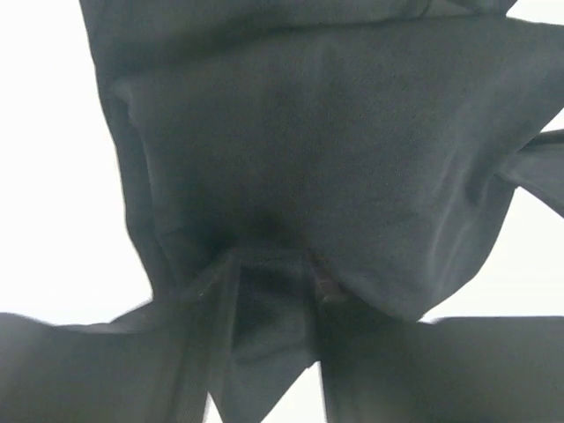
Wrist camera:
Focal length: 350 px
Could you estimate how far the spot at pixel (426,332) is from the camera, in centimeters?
roughly 3.3 cm

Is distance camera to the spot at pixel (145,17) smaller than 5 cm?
no

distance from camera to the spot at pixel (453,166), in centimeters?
roughly 17.7 cm

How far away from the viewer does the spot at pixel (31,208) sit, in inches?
roughly 4.4 in

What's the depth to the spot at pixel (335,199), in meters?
roughly 0.148 m

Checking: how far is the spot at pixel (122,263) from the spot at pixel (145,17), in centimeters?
roughly 8.8 cm

